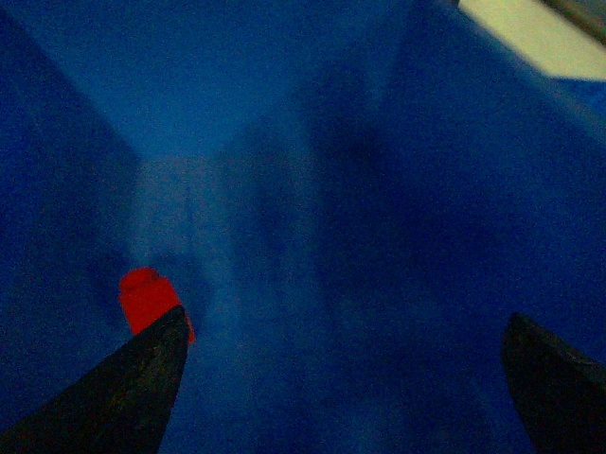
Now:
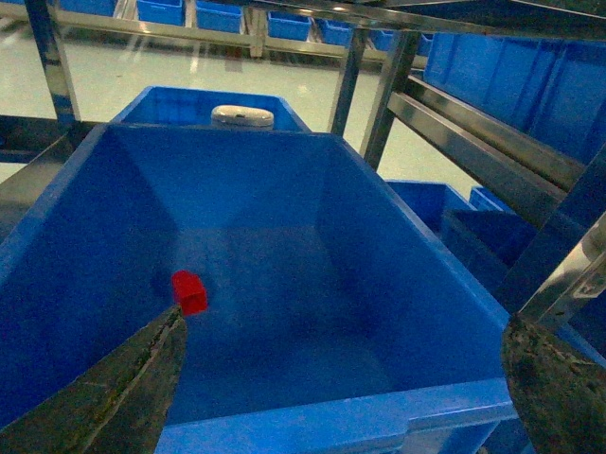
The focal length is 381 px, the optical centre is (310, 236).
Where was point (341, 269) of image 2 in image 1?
[425, 241]
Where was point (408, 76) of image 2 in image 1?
out of view
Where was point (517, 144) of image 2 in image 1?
out of view
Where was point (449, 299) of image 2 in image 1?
out of view
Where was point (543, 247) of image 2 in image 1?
out of view
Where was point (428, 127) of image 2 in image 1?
out of view
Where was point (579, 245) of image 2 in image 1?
out of view
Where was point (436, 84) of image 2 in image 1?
out of view
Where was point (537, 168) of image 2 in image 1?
out of view
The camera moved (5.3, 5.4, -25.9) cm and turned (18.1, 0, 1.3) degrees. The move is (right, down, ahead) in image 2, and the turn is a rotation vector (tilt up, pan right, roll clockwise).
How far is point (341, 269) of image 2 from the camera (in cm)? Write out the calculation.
In image 1: (425, 241)
Lens distortion: small
Corrected for the turn = (425, 241) rotated by (-18.1, 0, -1.3) degrees = (433, 363)
Parallax in y = 363 - 269 = 94 px
Pixels from centre = 363 - 236 = 127 px
Depth = (focal length * move down - pixels from centre * move ahead) / parallax = (381 * 5.4 - 127 * (-25.9)) / 94 = (2057.4 - (-3289.3)) / 94 = 5346.7 / 94 = 56.9 cm
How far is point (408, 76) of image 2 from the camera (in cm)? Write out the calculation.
In image 1: out of view, so can't triangulate
Depth by eye ~ 91.0 cm
